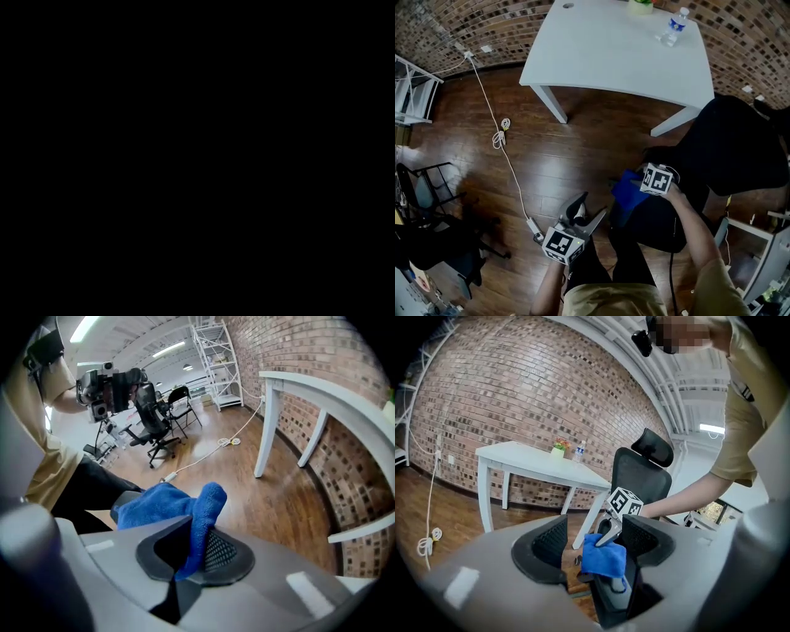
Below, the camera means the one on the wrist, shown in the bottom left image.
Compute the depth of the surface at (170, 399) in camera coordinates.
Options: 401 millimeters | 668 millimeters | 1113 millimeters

1113 millimeters

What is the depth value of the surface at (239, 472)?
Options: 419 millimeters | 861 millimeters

861 millimeters

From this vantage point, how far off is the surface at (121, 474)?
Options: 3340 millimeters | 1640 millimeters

1640 millimeters

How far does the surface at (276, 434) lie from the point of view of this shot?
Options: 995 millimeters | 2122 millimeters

995 millimeters

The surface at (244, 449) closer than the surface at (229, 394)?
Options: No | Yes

Yes

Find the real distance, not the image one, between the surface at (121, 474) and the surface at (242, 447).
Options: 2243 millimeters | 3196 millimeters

2243 millimeters

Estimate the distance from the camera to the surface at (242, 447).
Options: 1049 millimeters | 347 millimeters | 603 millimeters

1049 millimeters

